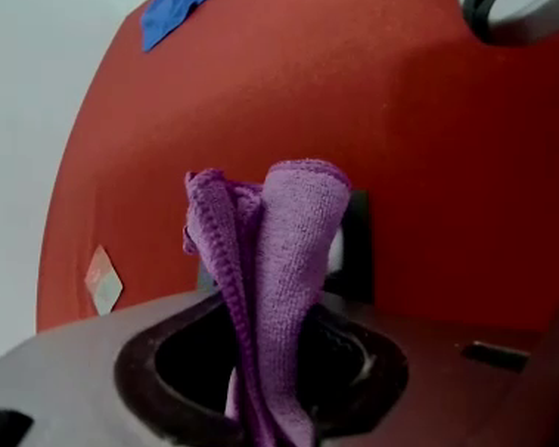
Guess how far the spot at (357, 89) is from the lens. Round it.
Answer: Roughly 15 cm.
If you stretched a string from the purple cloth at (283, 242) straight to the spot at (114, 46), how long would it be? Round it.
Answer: They're about 72 cm apart.
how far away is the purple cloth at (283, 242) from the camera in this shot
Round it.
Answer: Approximately 9 cm.
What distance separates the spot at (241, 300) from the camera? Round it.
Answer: Roughly 8 cm.
